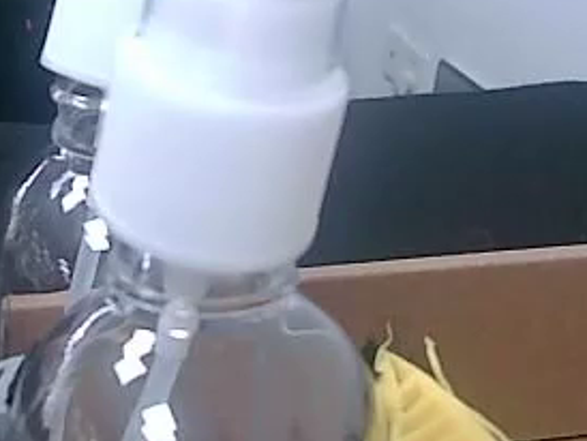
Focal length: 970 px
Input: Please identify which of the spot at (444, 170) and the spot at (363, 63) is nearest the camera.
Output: spot at (444, 170)
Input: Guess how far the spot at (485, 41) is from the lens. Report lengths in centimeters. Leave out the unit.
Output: 124.7
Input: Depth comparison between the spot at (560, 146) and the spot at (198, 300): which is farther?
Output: spot at (560, 146)
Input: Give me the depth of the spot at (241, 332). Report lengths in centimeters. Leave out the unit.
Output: 10.7
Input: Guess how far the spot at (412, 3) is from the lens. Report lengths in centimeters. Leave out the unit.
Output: 138.4
